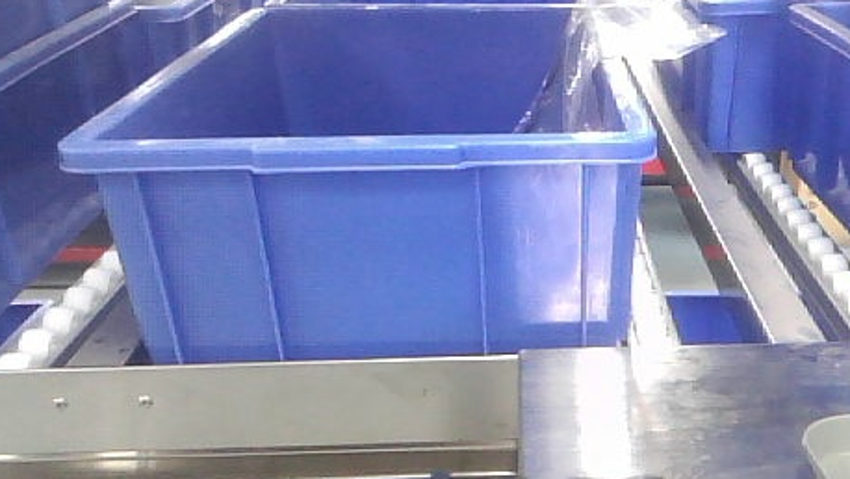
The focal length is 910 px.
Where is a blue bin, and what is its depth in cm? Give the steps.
Pixel: (325, 188)
Opposite edges: (103, 187), (640, 174)
Apparent span = √((640 - 103)² + (187 - 174)²) = 537 px
Physical span ≈ 32.0 cm
Depth = focal length × physical span / apparent span = 910 × 32.0 / 537 = 54.2 cm
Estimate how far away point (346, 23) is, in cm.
94.2
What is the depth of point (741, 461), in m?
0.440
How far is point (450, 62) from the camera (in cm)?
95.6
